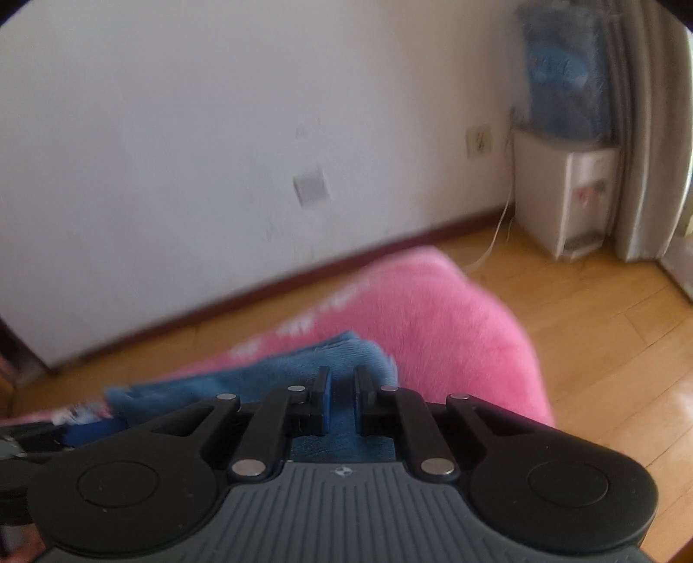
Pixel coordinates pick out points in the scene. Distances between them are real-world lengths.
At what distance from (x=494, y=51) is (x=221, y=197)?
2.742 feet

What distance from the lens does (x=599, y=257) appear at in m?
0.74

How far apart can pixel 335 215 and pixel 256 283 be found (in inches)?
13.17

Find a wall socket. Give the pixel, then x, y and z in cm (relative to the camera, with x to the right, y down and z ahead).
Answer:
(479, 141), at (37.9, -43.1, 77.2)

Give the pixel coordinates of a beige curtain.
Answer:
[646,129]

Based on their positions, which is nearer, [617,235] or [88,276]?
[617,235]

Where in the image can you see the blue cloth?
(260, 377)

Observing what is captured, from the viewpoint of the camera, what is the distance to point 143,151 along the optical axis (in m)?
0.67

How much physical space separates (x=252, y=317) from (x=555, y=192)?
3.223 ft

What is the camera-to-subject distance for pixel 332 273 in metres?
1.03

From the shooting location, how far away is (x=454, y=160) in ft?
2.66

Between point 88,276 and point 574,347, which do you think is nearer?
point 574,347

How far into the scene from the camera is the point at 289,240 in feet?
3.04

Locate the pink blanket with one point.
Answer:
[432,324]

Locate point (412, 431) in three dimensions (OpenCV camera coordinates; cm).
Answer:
(1.6, 3.3, 7.2)

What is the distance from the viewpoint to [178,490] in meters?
0.05

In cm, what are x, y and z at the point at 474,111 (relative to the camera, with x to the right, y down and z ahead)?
(35.0, -49.5, 71.0)

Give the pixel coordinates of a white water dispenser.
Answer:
[562,194]

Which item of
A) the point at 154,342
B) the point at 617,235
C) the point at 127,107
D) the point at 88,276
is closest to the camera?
the point at 127,107

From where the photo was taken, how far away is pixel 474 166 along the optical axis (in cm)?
82.7

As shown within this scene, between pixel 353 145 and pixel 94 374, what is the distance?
131.7 centimetres

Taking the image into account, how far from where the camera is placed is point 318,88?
648mm
